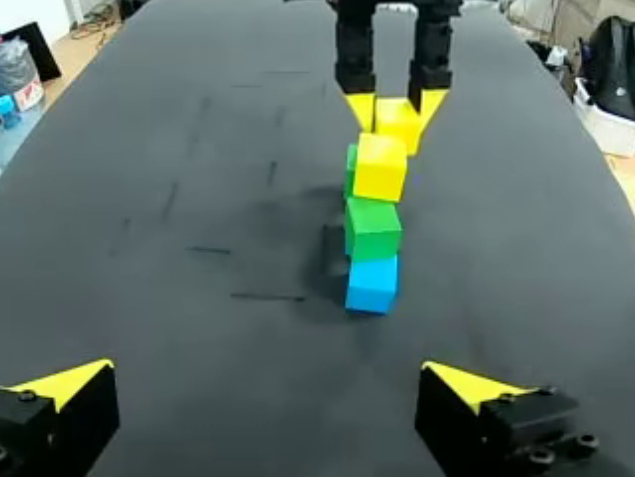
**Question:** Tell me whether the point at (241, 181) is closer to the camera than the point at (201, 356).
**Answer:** no

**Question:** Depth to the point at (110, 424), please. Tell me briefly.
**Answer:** The point at (110, 424) sits about 9.4 centimeters away.

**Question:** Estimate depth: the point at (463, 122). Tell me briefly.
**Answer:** Roughly 42.7 centimeters.

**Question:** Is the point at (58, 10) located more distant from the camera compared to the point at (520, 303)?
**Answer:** yes

